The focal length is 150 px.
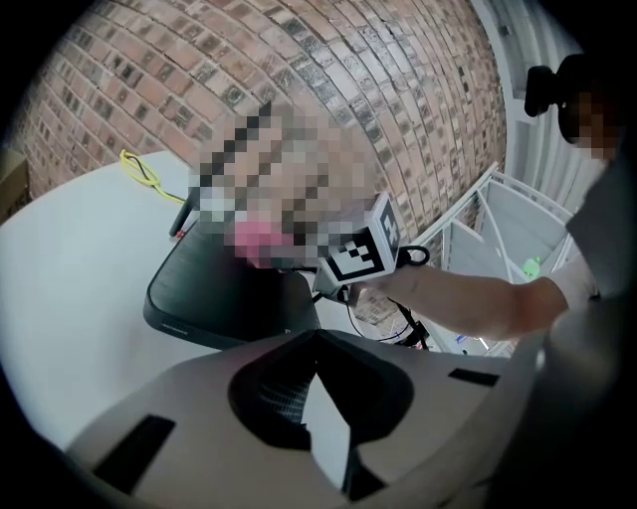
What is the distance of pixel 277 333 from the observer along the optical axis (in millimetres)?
168

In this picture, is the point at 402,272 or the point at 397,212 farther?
the point at 397,212

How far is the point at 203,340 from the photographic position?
11.4 centimetres

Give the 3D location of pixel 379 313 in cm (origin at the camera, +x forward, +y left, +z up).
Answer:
(125.4, -55.9, -56.7)

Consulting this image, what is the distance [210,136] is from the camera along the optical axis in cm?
27.5

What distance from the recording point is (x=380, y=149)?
1.367ft

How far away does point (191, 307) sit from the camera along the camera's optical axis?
10.6cm

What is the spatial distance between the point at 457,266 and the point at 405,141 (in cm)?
99.4

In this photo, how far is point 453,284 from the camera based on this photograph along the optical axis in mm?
138

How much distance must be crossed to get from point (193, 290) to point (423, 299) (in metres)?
0.250

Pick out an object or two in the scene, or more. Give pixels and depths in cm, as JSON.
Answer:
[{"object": "router", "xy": [218, 288], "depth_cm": 14.4}]

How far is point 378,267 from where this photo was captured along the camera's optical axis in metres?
0.139

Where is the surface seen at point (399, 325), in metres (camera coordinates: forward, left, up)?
(1.706, -1.062, -0.970)

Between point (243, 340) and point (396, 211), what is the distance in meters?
0.672

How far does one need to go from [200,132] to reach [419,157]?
2.363 feet

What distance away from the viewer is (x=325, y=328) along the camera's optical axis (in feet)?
1.158

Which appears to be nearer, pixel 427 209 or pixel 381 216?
pixel 381 216

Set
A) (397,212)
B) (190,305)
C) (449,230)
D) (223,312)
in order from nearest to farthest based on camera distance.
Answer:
(190,305)
(223,312)
(397,212)
(449,230)
